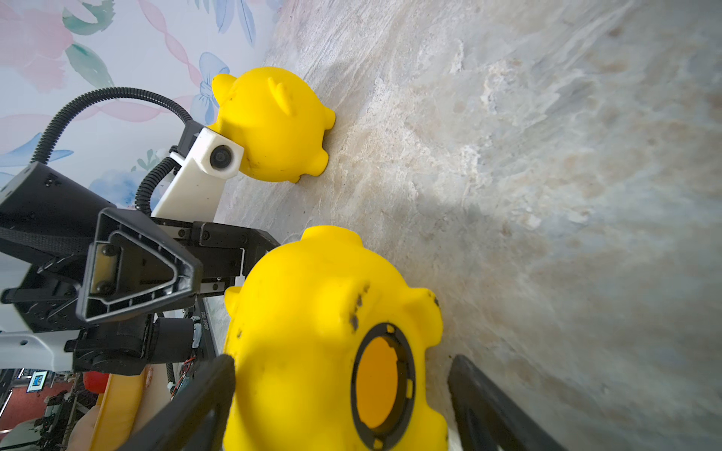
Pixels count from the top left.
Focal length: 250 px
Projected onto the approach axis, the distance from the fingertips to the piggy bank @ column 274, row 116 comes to 17 cm.
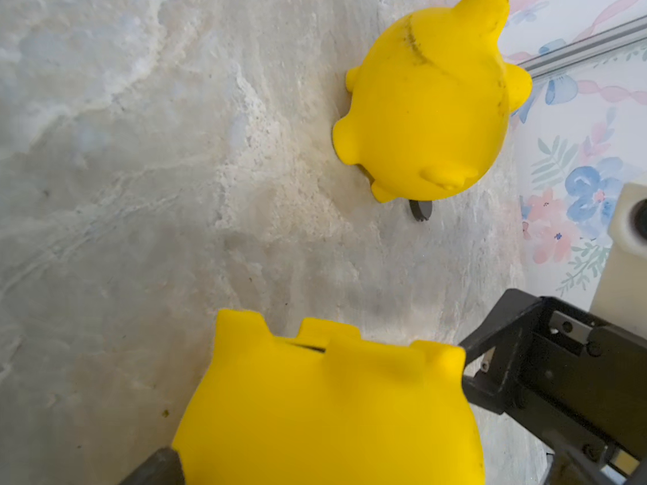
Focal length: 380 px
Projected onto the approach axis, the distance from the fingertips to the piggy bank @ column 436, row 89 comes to 16 cm.
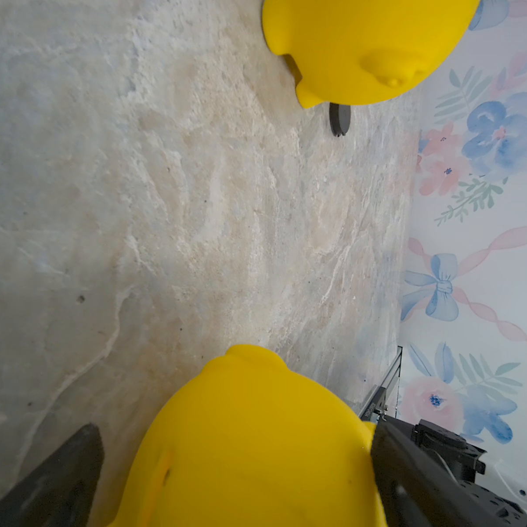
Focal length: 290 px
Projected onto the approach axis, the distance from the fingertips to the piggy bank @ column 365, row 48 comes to 11 cm.
